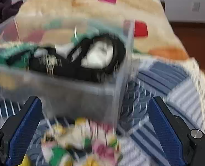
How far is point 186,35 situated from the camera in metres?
1.504

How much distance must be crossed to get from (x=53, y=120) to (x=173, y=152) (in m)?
0.171

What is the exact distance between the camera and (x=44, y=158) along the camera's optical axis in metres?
0.176

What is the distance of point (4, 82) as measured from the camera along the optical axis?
0.201 m

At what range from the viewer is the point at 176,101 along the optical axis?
0.685 feet

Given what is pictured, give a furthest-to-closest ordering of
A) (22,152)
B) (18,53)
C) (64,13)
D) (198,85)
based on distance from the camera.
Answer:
(64,13)
(198,85)
(18,53)
(22,152)

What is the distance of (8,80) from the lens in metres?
0.193

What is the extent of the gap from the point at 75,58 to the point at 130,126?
0.347ft

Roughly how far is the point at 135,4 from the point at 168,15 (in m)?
1.058

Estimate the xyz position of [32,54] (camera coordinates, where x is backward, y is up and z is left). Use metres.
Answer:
(-0.186, 0.032, 0.082)

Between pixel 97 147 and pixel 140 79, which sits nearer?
pixel 97 147

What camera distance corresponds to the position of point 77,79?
0.527 feet

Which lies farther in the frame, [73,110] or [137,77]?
[137,77]

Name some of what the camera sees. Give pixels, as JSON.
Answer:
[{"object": "clear plastic bin", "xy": [82, 92]}, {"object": "floral scrunchie", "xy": [87, 155]}]

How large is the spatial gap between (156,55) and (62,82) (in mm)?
340

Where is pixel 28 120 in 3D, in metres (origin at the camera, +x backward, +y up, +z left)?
(-0.090, -0.022, 0.041)

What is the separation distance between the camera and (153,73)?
0.858 ft

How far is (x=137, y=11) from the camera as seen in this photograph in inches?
24.71
